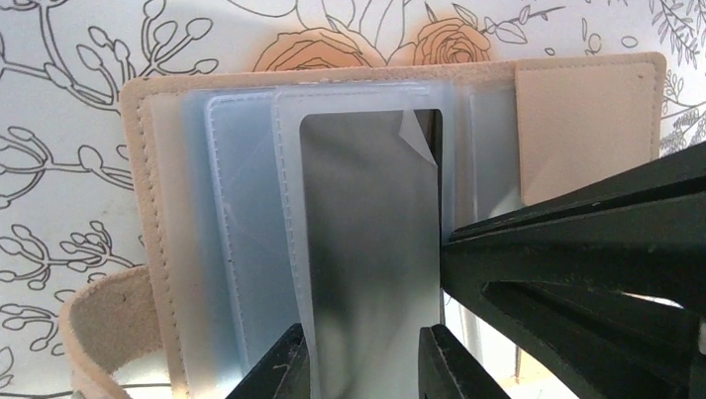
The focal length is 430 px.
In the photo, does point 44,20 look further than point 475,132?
No

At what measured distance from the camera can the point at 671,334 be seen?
0.290ft

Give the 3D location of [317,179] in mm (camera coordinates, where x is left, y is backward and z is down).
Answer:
(8, -98, -5)

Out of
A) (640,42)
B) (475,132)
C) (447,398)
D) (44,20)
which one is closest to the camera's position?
(447,398)

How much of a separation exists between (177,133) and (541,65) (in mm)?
100

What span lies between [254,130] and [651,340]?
97 mm

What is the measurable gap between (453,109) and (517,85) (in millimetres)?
22

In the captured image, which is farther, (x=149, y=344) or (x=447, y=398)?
(x=149, y=344)

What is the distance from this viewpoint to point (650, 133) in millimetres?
138

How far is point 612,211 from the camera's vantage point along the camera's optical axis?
8.3 centimetres

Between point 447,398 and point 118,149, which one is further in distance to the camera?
point 118,149

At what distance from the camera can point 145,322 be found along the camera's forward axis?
10.1 centimetres

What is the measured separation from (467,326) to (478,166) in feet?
0.17

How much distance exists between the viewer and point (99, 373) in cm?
7.5

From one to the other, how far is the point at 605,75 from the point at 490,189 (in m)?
0.05

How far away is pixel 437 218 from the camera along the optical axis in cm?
11.3

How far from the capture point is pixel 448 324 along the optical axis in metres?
0.13

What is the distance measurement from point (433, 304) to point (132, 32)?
3.89 inches

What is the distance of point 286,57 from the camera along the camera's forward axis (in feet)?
0.34

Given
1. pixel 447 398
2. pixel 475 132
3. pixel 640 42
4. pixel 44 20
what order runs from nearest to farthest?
pixel 447 398, pixel 44 20, pixel 475 132, pixel 640 42

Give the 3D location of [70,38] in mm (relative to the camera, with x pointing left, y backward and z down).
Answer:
(59, -89, -34)

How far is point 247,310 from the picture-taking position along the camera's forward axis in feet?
0.34

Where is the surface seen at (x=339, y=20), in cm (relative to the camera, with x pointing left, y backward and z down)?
(0.3, -10.8, -4.6)
